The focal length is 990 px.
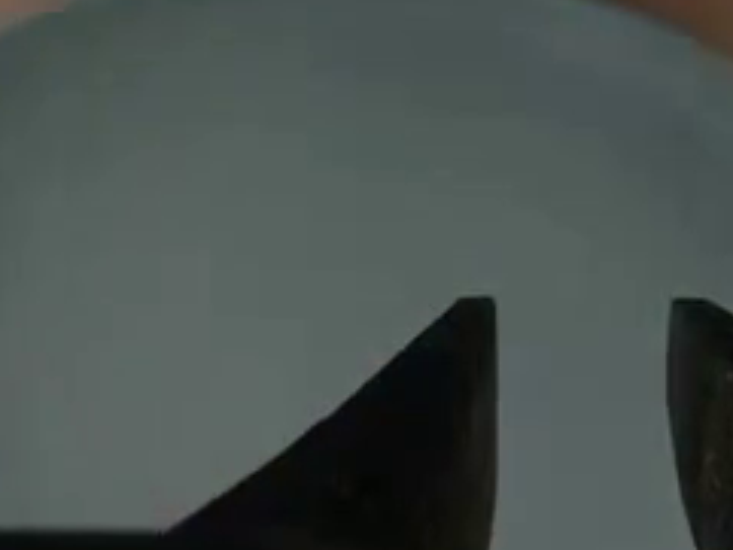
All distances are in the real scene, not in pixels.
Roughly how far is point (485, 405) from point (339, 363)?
0.097 m

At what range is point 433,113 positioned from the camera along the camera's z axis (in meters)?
0.158

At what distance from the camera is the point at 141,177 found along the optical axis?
0.176m

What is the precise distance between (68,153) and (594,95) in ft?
0.296

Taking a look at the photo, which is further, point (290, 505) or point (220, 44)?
point (220, 44)

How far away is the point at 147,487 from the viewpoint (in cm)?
20.6

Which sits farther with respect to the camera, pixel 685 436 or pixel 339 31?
pixel 339 31

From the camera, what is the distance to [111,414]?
7.90 inches

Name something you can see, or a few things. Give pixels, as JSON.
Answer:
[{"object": "light blue plate", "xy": [141, 235]}]

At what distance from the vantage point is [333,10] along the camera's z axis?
0.502 feet

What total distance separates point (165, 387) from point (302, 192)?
0.165 ft

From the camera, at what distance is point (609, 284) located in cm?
16.3

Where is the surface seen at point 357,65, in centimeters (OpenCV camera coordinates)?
(-0.1, -3.4, 15.7)

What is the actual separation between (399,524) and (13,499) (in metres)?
0.171

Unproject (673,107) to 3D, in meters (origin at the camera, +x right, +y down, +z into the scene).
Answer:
(0.048, -0.026, 0.147)

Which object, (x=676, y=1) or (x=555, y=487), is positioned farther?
(x=555, y=487)

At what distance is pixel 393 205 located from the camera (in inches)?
6.57

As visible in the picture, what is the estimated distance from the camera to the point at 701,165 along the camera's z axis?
150 mm
